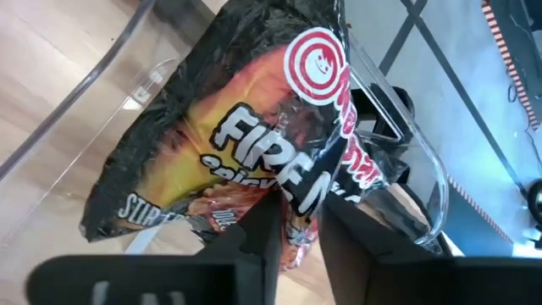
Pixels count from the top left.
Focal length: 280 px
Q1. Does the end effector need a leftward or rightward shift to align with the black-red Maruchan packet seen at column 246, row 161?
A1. Going by the photo, left.

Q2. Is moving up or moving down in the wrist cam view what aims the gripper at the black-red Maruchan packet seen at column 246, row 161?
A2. Shift up, then it points at the black-red Maruchan packet seen at column 246, row 161.

